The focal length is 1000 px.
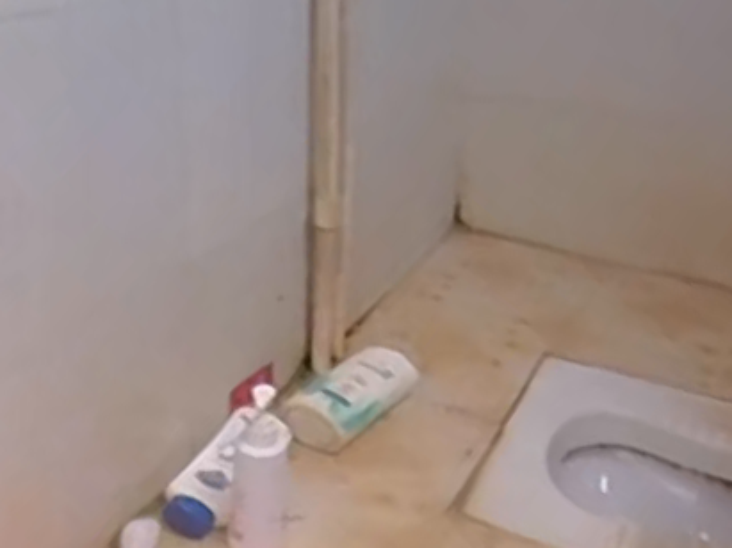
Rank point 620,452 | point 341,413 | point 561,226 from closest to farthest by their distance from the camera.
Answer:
point 341,413 < point 620,452 < point 561,226

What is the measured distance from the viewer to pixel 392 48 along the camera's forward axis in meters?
1.60

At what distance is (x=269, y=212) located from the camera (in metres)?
1.23

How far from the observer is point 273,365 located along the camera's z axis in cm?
132.2

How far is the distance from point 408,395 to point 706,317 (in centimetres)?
55.9

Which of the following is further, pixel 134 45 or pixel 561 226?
pixel 561 226

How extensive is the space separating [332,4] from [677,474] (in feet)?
2.57

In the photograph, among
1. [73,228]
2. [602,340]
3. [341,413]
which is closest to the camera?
[73,228]

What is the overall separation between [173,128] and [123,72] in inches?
3.47

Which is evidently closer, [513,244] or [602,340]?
[602,340]

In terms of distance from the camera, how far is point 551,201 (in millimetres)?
1799

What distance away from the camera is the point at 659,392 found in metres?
1.43

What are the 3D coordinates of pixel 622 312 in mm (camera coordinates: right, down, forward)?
(419, 63, 1626)

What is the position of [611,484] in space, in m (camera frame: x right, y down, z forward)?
(0.339, 0.292, 1.377)

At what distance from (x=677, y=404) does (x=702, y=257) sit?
471 millimetres

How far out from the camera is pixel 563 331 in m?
1.58

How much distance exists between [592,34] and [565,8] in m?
0.06

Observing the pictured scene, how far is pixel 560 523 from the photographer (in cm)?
117.5

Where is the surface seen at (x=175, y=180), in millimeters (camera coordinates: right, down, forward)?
(-206, -101, 1095)

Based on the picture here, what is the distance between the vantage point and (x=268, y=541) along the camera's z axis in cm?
108.9

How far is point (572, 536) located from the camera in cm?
116.1

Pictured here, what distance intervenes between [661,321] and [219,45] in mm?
862

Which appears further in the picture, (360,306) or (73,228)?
(360,306)
